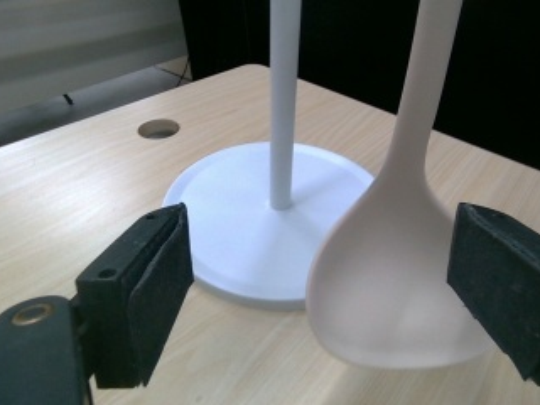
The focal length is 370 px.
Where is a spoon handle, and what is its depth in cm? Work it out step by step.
Position in the image: (422, 115)
Edge pixels: (406, 84), (441, 91)
Apparent span = sqrt((441 - 406)**2 + (91 - 84)**2) = 36 px
Actual span ~ 1.3 cm
Depth = focal length * actual span / apparent span = 370 * 1.3 / 36 = 13.4 cm
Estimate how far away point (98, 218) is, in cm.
32.6
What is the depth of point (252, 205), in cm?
33.3
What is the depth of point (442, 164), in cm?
41.8
